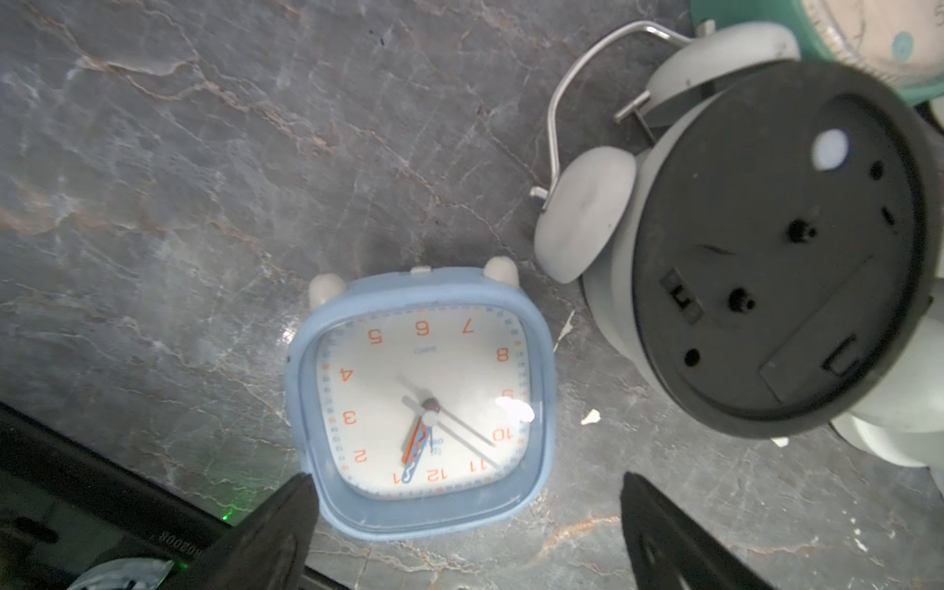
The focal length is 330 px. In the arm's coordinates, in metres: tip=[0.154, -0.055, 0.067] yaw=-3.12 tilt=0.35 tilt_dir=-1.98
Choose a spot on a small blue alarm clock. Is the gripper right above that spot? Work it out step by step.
Small blue alarm clock: pixel (421, 384)
Spot straight below the gripper: (458, 435)
Offset right in the image ≈ -0.013 m
Offset up in the image ≈ 0.019 m
Image right, in the arm's axes = (cos(yaw), sin(yaw)) = (cos(-3.12), sin(-3.12)) = (-1.000, -0.022)
Image up, in the arm's axes = (-sin(yaw), cos(yaw)) = (0.022, -1.000)
Move = offset right * image right + offset up * image up = -0.013 * (-1.000, -0.022) + 0.019 * (0.022, -1.000) = (0.013, -0.019) m
Goal = tip + move = (0.154, -0.055) + (0.013, -0.019) = (0.167, -0.074) m
Length of the move = sqrt(0.013^2 + (-0.019)^2) = 0.023 m
Lined up (within 0.02 m)? 0.023 >= 0.02, so no
